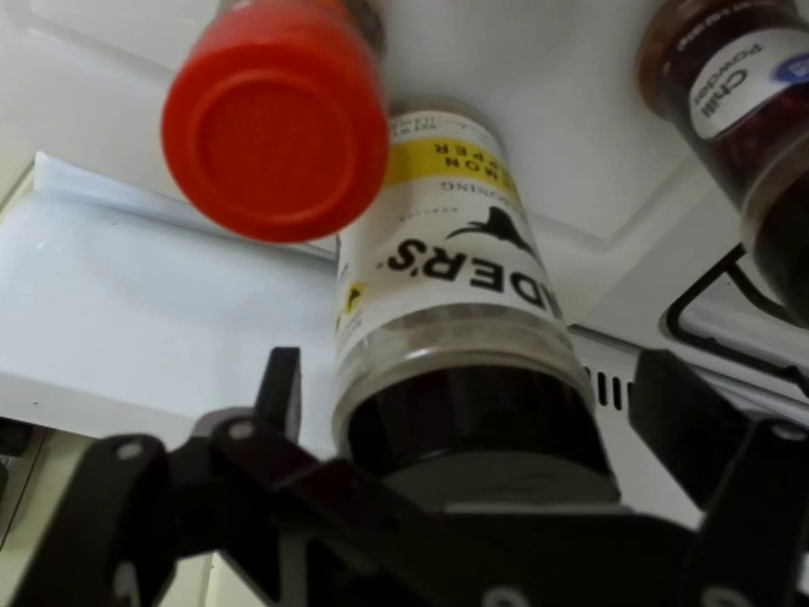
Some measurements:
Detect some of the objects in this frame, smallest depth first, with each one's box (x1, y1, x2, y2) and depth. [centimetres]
red-capped spice bottle: [161, 0, 388, 243], 11.5 cm
lemon pepper seasoning bottle: [333, 99, 618, 509], 13.5 cm

